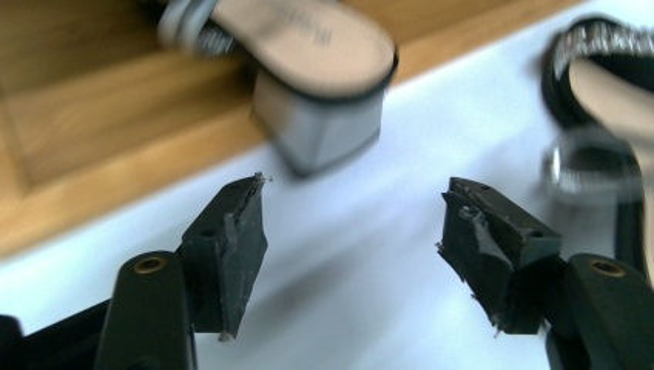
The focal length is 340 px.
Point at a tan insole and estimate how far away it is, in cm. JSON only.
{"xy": [318, 45], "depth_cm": 13.4}
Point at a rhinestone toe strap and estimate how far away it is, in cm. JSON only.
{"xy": [597, 37], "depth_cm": 21.2}
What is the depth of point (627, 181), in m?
0.143
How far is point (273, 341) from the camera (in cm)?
13.8
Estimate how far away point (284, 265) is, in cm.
15.2
